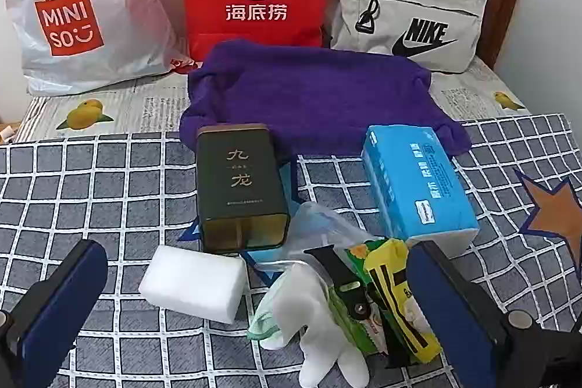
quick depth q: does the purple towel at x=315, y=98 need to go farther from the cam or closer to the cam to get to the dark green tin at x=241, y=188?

closer

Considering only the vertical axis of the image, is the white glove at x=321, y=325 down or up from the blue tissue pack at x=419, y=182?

down

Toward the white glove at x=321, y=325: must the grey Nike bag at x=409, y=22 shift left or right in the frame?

left

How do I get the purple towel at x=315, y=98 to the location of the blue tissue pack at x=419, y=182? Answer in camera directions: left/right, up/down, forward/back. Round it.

8cm right, then 11cm down, then 19cm back

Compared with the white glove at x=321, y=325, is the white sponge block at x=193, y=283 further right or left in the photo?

left

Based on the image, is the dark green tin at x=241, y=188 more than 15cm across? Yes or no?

no

